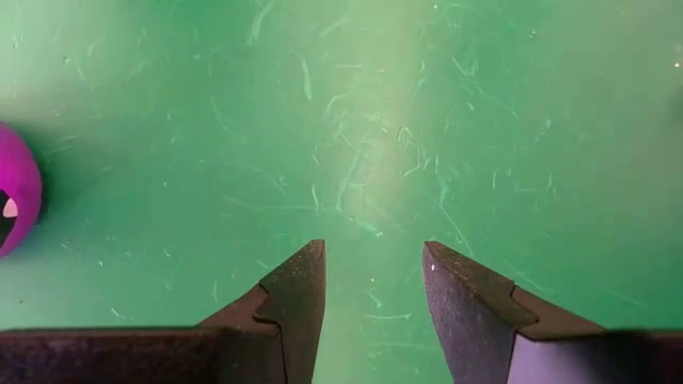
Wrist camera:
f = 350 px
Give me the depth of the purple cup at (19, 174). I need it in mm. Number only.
220
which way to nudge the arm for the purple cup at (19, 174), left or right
left
